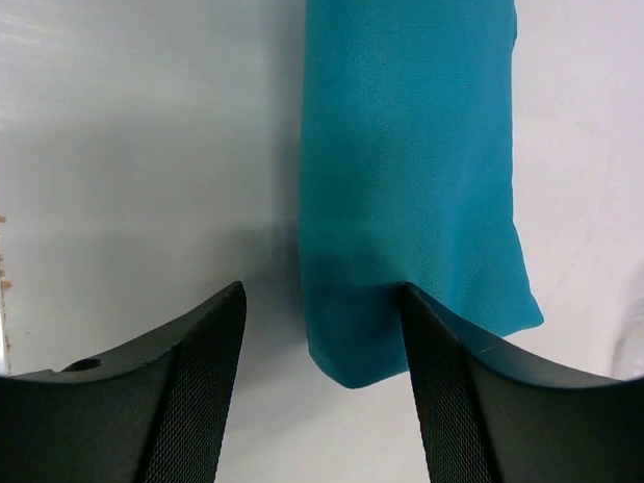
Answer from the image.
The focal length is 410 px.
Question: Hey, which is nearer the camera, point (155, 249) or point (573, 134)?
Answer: Going with point (155, 249).

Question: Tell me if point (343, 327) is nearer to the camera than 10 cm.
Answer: No.

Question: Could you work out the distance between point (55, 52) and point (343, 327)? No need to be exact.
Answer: My estimate is 12 cm.

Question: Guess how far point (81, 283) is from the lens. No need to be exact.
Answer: About 12 cm from the camera.

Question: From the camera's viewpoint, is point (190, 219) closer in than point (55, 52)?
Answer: No.

